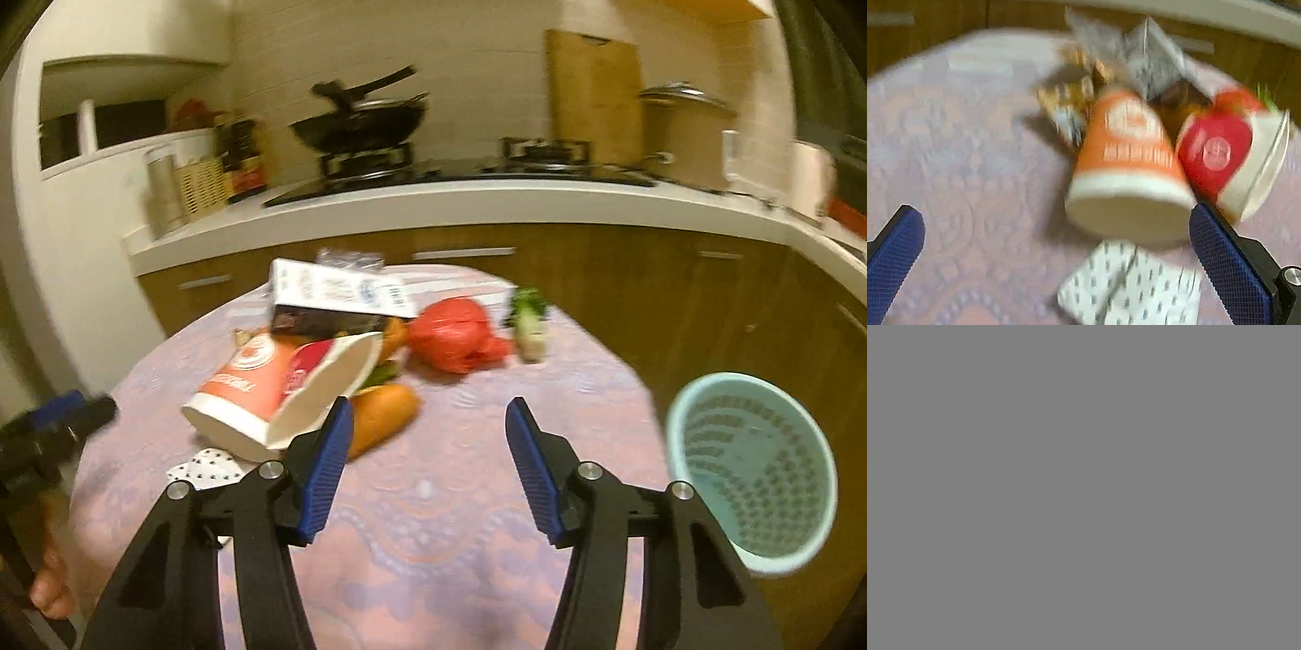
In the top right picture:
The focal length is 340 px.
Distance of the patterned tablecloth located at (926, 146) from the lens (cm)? 25.3 cm
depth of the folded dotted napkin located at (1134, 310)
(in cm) 16.1 cm
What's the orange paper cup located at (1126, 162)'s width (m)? 0.075 m
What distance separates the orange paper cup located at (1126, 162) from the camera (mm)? 199 mm
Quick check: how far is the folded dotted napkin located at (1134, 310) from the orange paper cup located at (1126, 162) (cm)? 8.8 cm
